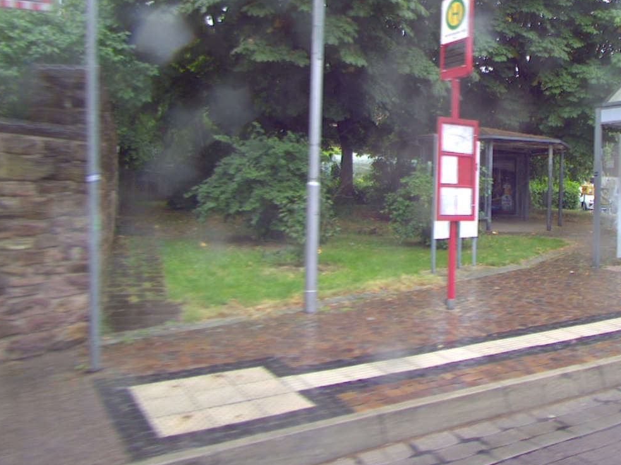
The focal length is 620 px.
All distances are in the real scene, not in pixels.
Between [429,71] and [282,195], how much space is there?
476cm

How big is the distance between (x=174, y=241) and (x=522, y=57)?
1981 cm

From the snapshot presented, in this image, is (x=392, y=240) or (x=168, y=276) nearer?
(x=168, y=276)

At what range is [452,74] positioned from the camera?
645 cm

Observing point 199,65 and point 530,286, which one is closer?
point 530,286

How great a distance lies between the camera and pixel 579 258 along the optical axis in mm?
9936

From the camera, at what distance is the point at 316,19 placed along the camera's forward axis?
6.33m

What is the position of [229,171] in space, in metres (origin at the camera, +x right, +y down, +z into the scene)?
(-1.43, -1.07, 11.73)

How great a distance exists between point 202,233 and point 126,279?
14.9ft

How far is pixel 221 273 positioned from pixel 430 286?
10.2 ft

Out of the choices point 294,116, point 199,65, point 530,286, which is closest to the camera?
point 530,286

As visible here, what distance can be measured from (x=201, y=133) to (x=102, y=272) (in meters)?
17.7

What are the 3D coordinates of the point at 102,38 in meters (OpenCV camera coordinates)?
(-3.92, -3.59, 12.48)

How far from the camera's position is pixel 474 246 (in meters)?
11.3

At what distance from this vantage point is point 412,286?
7613mm

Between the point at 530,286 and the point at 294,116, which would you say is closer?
the point at 530,286

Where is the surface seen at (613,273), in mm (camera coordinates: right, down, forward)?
(4311, 588, 8372)

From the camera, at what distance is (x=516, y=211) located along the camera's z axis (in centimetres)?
2208

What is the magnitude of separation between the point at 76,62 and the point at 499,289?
8699 mm

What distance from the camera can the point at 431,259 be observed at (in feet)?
31.7

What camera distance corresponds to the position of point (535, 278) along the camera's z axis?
7.94 metres

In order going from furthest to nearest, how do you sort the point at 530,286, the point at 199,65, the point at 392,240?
the point at 199,65 → the point at 392,240 → the point at 530,286

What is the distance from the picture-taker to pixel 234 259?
9242 mm
